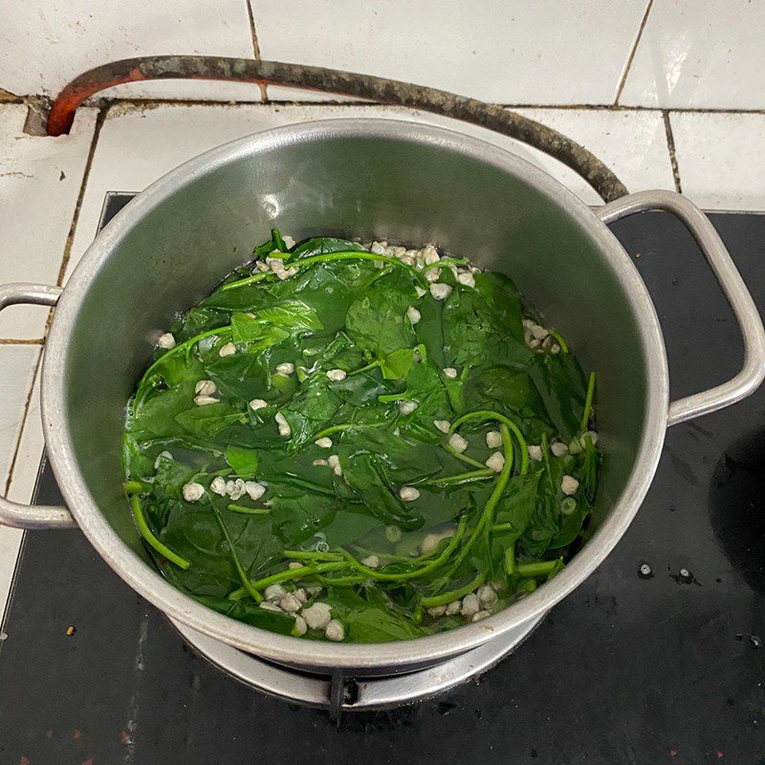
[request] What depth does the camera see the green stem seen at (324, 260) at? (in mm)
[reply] approx. 500 mm
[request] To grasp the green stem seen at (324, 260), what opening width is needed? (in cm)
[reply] approx. 0.4 cm
